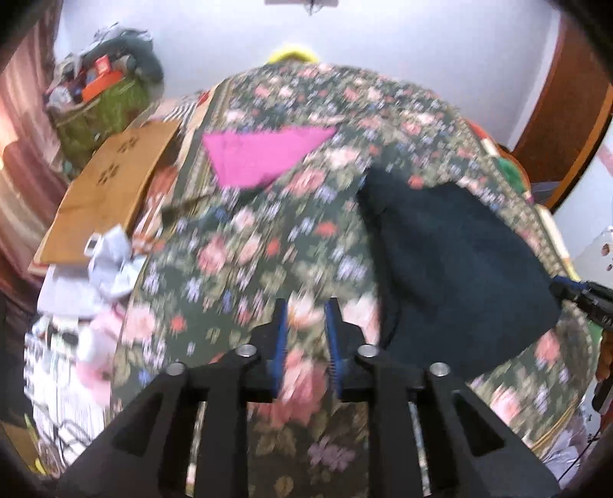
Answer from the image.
Query: How far off is the spot at column 266, row 417 from whoever took this picture? Reply in plain English.
Result: I'd say 13 cm.
Query: Guess how far the spot at column 302, row 187 is from the lens. Reply in plain English.
Result: Somewhere near 33 cm.
Query: Check whether the distance from the camera to the spot at column 276, row 111 is below 100 cm. Answer yes or no.
Result: Yes.
Query: hey which is further back, the spot at column 417, row 93 or the spot at column 149, row 195
Reply in plain English.
Result: The spot at column 417, row 93.
Query: Judging from the image, how far is the spot at column 149, row 195 from the spot at column 190, row 131? Reply in plain English.
Result: Estimated: 20 cm.
